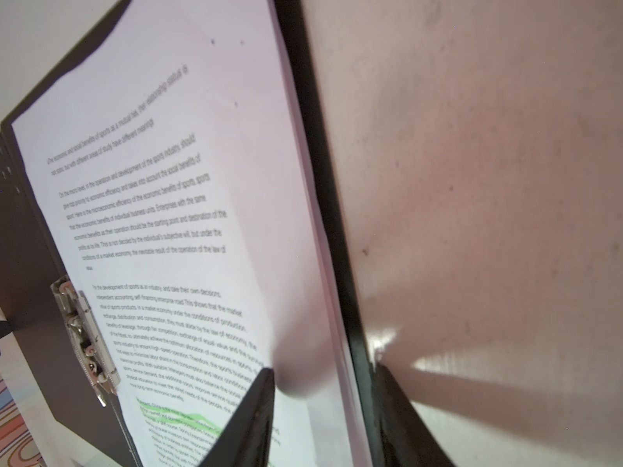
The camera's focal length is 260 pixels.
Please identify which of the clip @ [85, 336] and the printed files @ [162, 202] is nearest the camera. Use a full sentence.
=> Between the clip @ [85, 336] and the printed files @ [162, 202], the lens is nearest to the printed files.
